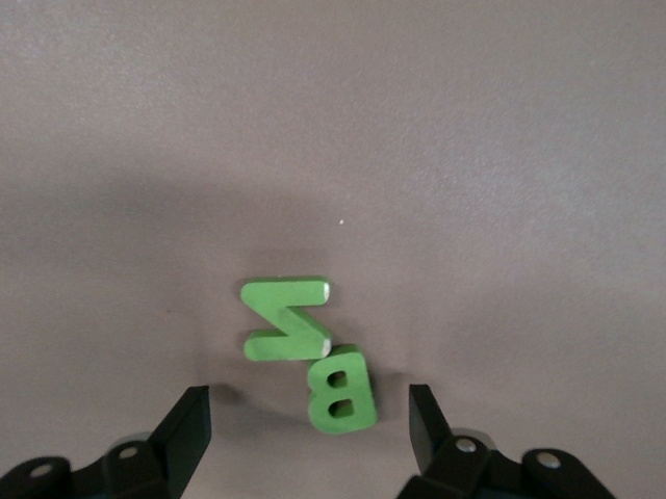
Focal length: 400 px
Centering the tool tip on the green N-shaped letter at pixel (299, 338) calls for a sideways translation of 0.3 cm to the left.
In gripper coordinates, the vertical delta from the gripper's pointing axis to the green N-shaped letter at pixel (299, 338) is 2.9 cm up.
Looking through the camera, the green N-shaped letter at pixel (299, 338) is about 14.9 cm away.
